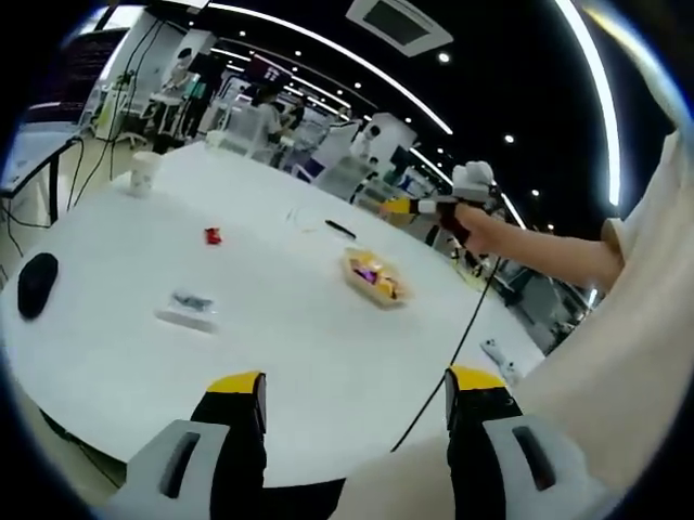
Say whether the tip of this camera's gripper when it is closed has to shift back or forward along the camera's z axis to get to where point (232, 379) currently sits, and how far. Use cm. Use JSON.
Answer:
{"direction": "back", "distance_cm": 3.5}

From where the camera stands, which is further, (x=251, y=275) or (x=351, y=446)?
(x=251, y=275)

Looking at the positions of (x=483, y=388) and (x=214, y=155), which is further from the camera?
(x=214, y=155)

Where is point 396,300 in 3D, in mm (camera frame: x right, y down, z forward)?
(107, 85, 542)

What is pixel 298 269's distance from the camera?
1.505 ft

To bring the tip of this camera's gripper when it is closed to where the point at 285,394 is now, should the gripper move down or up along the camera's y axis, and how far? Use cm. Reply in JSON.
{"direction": "down", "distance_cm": 10.0}

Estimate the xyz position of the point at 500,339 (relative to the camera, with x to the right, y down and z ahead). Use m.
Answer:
(0.677, 0.339, 0.847)

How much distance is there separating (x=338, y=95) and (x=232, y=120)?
4.452m

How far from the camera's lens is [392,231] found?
128.9cm

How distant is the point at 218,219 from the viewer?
43.2 centimetres

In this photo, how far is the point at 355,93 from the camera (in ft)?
15.242

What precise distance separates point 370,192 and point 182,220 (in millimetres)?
3039

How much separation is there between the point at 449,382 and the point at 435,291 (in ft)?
2.597

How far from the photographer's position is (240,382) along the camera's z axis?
0.088 meters

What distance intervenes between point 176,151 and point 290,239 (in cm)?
61.6

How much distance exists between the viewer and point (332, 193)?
6.564ft

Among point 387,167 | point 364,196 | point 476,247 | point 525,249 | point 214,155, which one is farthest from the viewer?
point 387,167

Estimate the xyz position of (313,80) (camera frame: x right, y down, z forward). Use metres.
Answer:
(-0.972, -4.760, 4.458)

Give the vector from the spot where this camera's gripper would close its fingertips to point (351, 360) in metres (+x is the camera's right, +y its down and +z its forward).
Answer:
(0.003, 0.096, 0.209)

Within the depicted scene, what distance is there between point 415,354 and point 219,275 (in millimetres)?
395

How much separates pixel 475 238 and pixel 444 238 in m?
1.466

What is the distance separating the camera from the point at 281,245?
493mm

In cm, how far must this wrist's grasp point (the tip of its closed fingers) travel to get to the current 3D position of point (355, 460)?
18.6

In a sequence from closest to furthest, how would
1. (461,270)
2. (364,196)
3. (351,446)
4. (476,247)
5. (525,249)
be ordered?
(351,446) < (525,249) < (476,247) < (461,270) < (364,196)

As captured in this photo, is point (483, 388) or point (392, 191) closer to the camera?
point (483, 388)

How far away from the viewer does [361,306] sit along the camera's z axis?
0.477 metres

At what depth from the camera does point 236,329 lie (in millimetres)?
262
